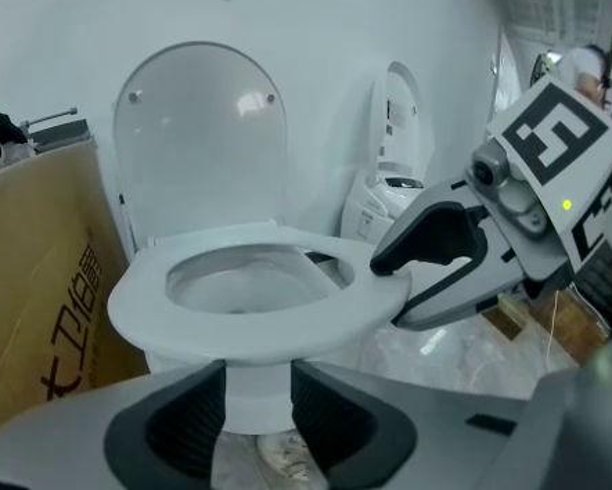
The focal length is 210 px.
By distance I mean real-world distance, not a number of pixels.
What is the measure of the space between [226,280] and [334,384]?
467mm

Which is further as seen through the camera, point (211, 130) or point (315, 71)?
point (315, 71)

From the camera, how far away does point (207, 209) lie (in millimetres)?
411

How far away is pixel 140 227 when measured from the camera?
0.335m

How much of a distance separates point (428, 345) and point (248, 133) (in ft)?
3.283

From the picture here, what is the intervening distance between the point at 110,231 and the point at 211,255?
0.311m

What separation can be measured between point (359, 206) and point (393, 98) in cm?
49.2

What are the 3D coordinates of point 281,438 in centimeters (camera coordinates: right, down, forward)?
(-3.1, 45.7, 38.4)

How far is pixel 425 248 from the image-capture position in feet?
0.638

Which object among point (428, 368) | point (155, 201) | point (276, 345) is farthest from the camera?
point (428, 368)

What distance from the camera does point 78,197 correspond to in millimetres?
248

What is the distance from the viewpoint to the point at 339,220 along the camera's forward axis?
1.095m

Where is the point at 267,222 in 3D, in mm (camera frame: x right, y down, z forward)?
(-92, -57, 508)

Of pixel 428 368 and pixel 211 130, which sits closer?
pixel 211 130

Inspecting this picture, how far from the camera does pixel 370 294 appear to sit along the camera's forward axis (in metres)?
0.149

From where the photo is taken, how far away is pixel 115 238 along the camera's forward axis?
434 mm

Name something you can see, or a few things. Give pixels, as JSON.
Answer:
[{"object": "toilet seat", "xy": [240, 325]}]

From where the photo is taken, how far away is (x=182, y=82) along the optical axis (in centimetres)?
28.4
